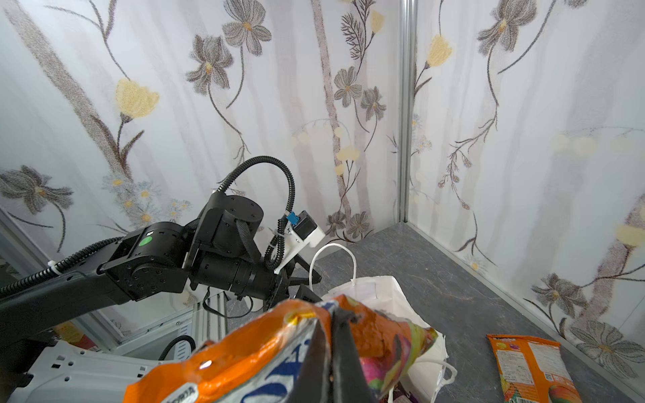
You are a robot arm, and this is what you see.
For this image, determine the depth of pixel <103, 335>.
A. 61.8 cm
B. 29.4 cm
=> A
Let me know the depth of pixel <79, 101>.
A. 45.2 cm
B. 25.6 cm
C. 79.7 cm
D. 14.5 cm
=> A
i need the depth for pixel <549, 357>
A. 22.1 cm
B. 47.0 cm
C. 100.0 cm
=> B
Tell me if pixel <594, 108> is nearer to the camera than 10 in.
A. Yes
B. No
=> B
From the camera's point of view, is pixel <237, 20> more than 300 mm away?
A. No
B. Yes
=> B
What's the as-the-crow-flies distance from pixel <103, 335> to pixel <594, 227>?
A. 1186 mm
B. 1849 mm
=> A
